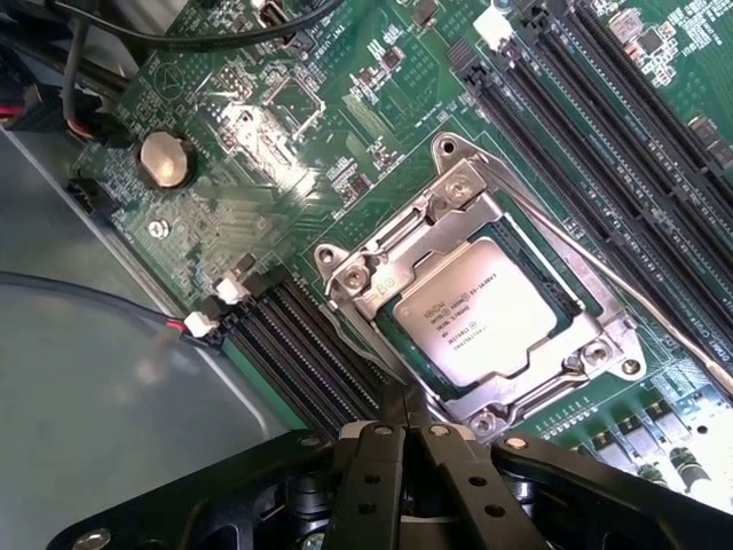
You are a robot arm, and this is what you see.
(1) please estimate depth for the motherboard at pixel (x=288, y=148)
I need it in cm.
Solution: 15.9
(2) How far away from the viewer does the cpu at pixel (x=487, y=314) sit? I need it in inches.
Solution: 5.9
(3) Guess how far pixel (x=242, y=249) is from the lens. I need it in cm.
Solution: 17.3
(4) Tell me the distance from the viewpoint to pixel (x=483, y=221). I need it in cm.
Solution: 14.2
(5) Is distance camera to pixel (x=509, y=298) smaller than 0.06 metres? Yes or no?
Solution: no
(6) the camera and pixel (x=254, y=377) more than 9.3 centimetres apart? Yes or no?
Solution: yes
